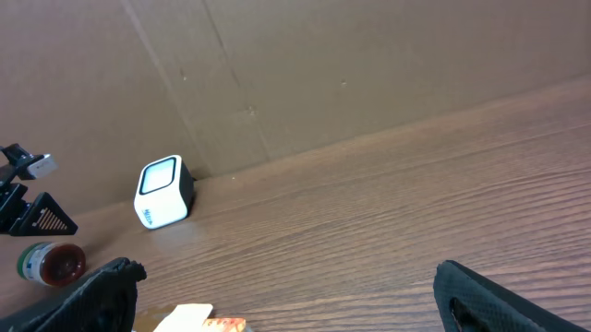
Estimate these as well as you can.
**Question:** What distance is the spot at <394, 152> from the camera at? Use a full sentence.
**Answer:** In this image, the depth of the spot at <394, 152> is roughly 507 millimetres.

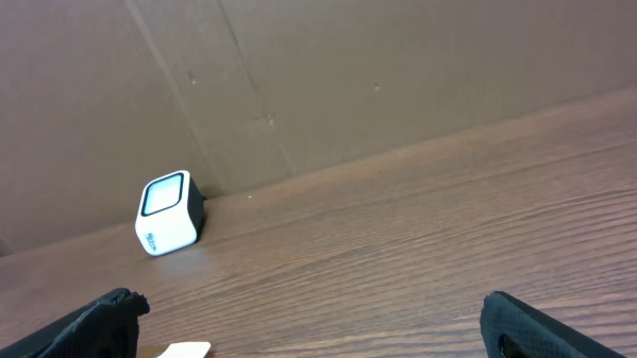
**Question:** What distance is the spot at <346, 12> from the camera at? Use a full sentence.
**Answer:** In this image, the depth of the spot at <346, 12> is roughly 527 millimetres.

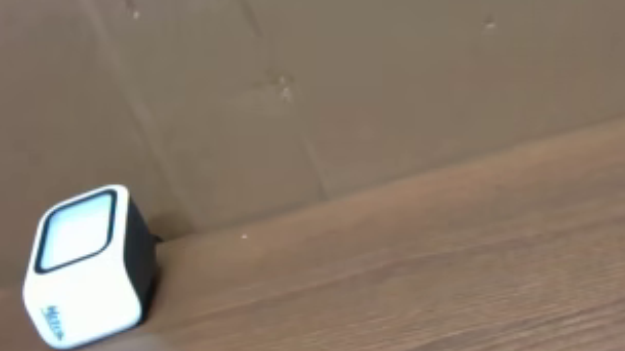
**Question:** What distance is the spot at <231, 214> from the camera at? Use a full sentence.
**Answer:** In this image, the depth of the spot at <231, 214> is roughly 690 millimetres.

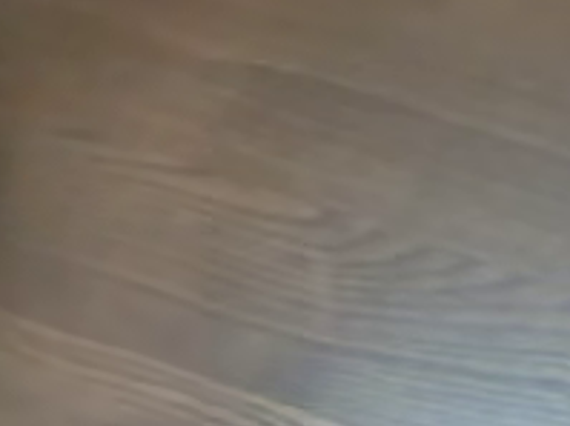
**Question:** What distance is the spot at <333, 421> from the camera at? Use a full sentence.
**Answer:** In this image, the depth of the spot at <333, 421> is roughly 537 millimetres.

